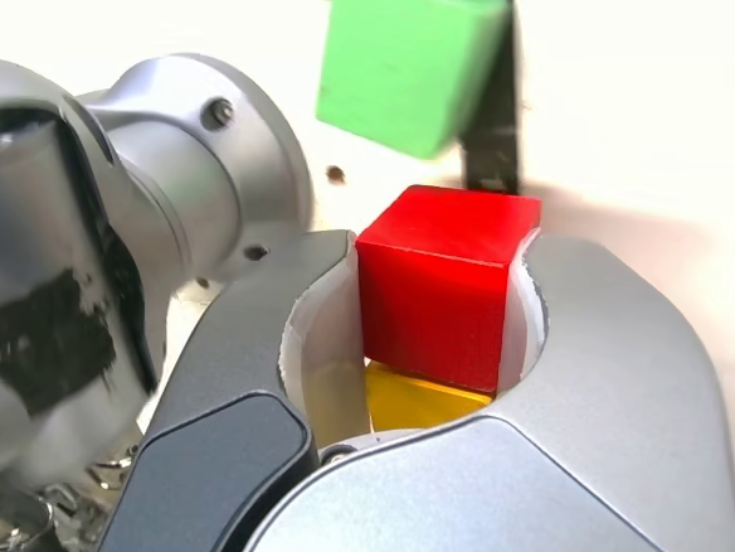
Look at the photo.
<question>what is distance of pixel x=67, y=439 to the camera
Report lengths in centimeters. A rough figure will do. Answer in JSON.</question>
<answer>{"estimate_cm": 15}</answer>
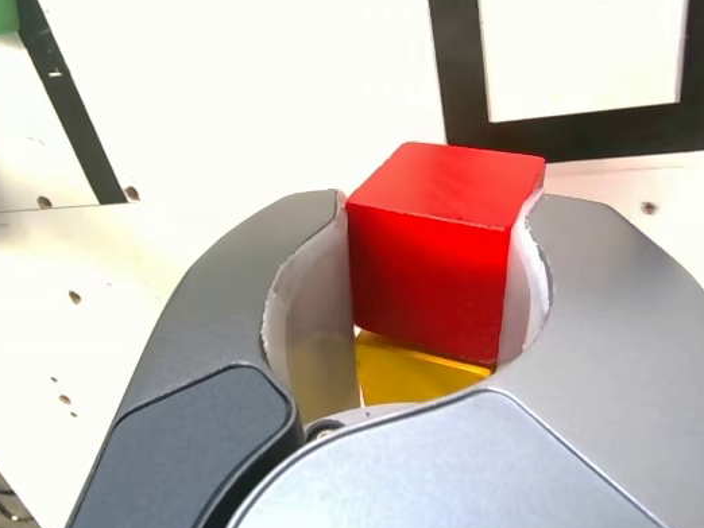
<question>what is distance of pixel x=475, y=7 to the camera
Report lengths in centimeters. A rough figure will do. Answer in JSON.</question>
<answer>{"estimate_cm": 18}</answer>
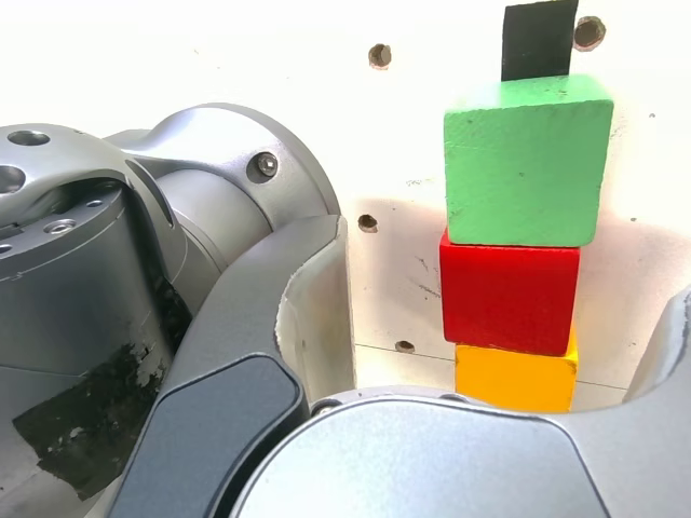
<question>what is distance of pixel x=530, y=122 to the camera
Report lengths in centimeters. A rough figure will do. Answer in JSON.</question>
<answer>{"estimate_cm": 11}</answer>
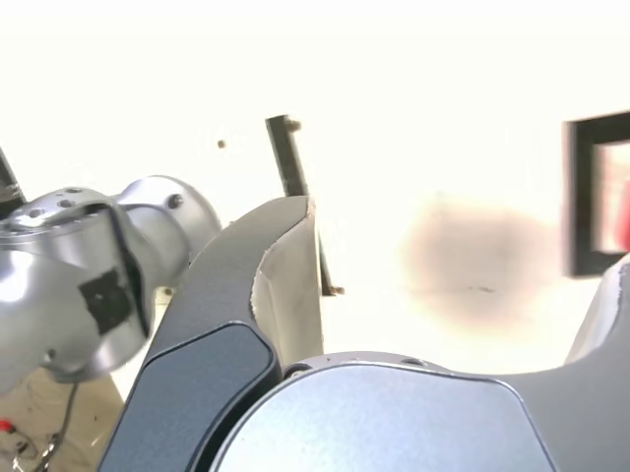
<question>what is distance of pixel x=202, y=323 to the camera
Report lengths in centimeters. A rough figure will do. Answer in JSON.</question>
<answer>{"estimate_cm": 8}</answer>
